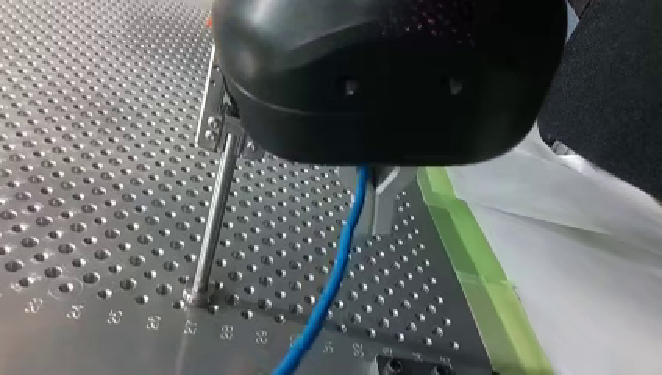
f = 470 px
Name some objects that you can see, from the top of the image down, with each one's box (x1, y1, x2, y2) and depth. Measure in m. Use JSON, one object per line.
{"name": "silver metal rod", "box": [190, 133, 240, 302], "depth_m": 0.230}
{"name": "green tape", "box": [418, 167, 553, 375], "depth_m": 0.335}

